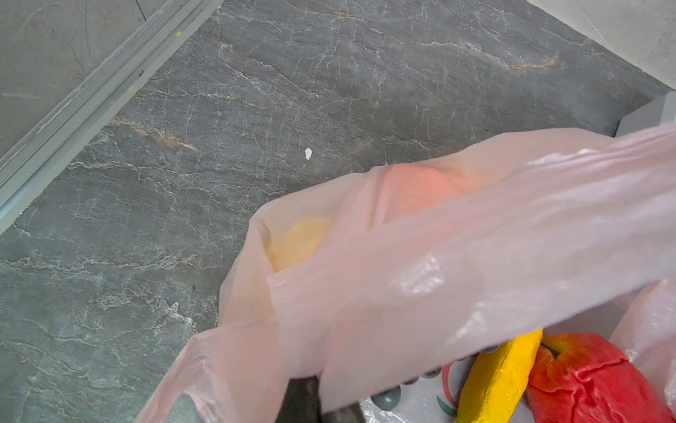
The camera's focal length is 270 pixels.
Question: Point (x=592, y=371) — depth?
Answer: 181 millimetres

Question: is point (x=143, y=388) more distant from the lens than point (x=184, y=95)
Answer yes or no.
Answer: No

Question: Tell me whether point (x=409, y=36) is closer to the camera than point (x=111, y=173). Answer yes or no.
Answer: No

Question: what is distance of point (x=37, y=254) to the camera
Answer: 174 millimetres

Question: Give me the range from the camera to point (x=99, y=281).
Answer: 178 millimetres

